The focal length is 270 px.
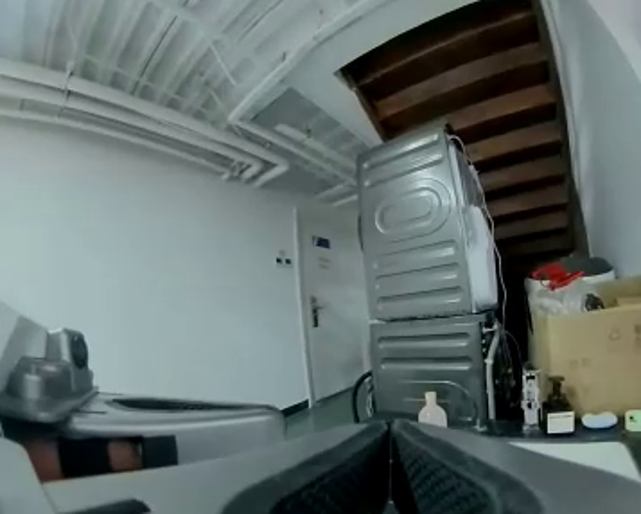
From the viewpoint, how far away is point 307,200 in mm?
3136

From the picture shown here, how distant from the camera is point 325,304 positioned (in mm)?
2988

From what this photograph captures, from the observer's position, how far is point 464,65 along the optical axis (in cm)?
137.9

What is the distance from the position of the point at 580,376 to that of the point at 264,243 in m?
2.523

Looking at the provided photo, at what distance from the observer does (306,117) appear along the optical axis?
2256 millimetres

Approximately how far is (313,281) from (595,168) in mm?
2660

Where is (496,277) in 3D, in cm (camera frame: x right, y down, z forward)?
(77.2, 8.0, 103.3)

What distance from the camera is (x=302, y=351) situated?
2.651 meters

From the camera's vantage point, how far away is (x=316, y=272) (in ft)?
9.862

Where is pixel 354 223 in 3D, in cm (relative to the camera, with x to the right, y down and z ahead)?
(44.2, -44.5, 360.5)

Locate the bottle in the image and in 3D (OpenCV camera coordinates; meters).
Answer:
(431, 410), at (0.280, 0.407, 0.605)

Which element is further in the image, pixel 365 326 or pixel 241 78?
pixel 365 326

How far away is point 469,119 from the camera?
60.51 inches

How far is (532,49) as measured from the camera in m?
1.079

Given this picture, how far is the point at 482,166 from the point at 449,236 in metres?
1.201

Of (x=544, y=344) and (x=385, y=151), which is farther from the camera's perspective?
(x=385, y=151)

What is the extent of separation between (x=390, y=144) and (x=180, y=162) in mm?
1810

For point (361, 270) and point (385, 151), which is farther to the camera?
point (361, 270)
